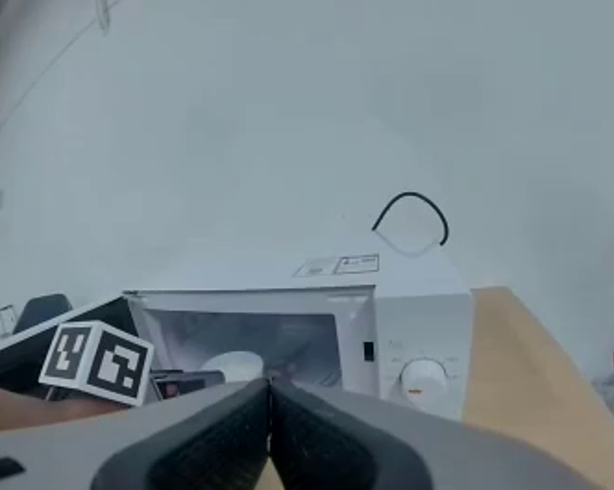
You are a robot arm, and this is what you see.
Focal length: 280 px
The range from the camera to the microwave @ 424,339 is 8.6 inches.
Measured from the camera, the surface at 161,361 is 14.6 inches away.
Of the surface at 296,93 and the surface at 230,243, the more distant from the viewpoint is the surface at 230,243.
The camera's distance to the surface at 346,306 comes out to 10.3 inches.
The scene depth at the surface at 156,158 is 35.2 inches.
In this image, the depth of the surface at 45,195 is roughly 44.7 inches.
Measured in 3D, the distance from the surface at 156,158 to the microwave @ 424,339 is 39.8 inches.
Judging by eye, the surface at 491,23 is 22.0 inches from the camera.
